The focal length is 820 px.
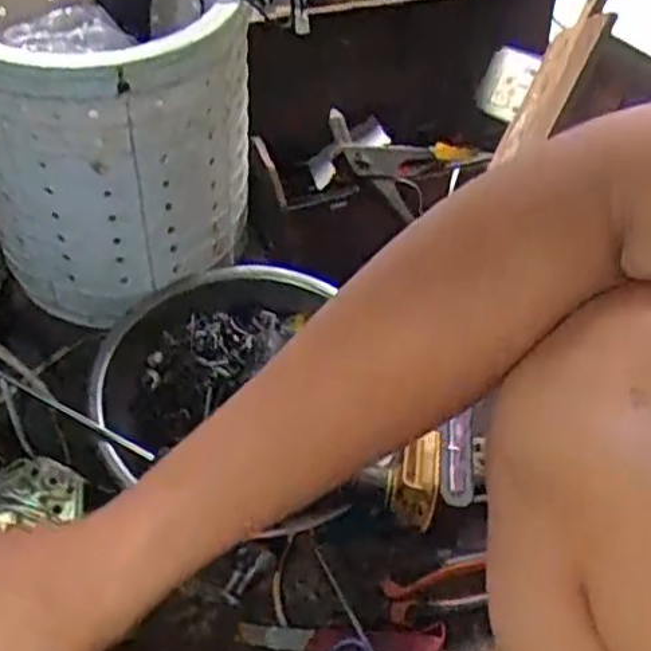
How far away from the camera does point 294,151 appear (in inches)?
38.91

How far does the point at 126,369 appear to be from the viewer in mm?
842

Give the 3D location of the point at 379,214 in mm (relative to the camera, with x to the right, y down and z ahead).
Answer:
(61, -127, 934)

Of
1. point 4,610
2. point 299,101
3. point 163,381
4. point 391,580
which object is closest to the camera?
point 4,610

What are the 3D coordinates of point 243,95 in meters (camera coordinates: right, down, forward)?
(-0.080, -0.226, 0.808)

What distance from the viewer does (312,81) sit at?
0.887 m

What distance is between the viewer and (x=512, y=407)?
0.980 feet

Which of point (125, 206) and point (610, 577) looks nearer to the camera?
point (610, 577)

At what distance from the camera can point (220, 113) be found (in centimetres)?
78.0

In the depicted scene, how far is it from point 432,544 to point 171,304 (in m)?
0.365

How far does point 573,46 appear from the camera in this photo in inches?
32.61

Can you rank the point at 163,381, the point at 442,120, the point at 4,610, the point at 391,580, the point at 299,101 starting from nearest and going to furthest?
the point at 4,610 < the point at 391,580 < the point at 163,381 < the point at 299,101 < the point at 442,120

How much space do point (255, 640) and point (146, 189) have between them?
417 millimetres

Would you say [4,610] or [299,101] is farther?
[299,101]

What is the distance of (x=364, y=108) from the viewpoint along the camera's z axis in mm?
1020

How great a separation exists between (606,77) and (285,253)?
415mm

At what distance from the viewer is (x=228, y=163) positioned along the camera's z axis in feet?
2.794

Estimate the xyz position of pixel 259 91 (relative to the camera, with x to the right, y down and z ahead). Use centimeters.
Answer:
(-7.2, -25.6, 90.1)

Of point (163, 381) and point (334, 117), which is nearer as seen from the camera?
point (163, 381)

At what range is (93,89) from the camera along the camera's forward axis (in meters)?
0.677

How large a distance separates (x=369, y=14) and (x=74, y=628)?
0.805 meters

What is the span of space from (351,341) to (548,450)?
0.271 ft

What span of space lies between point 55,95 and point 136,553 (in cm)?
49.5
